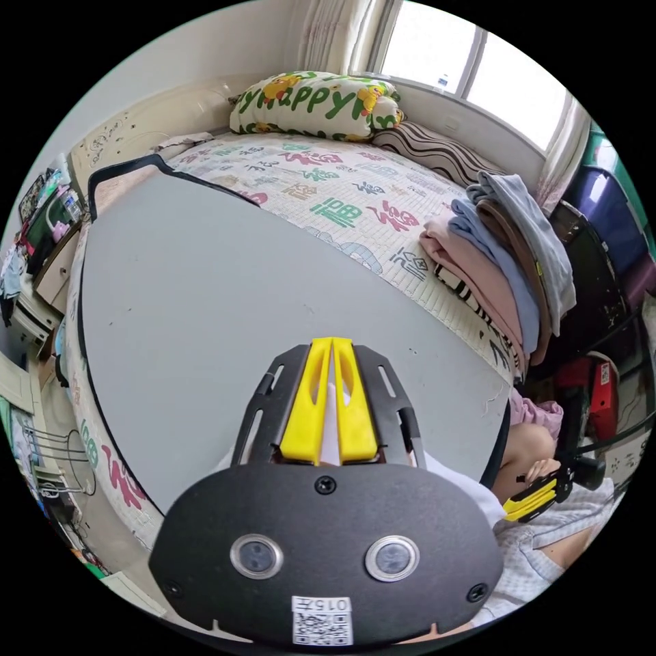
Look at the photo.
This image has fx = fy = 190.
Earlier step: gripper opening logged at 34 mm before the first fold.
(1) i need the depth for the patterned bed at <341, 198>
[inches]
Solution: 17.2
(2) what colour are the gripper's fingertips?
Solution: Yellow
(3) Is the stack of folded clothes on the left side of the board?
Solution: No, it's on the right side.
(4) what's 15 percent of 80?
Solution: 12
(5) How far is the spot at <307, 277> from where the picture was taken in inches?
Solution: 11.6
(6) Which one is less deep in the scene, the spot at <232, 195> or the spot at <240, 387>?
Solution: spot at <240, 387>
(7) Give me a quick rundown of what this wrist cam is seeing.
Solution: It's a fisheye view of a bedroom, with a flat board lying on a patterned bed and a stack of folded clothes beside it. A gripper is in the foreground, and a person holding a similar device is partly visible at the right. There's a window behind the bed and clutter along the left side.
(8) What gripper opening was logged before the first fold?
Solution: 34 mm
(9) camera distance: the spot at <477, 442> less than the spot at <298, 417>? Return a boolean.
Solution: false
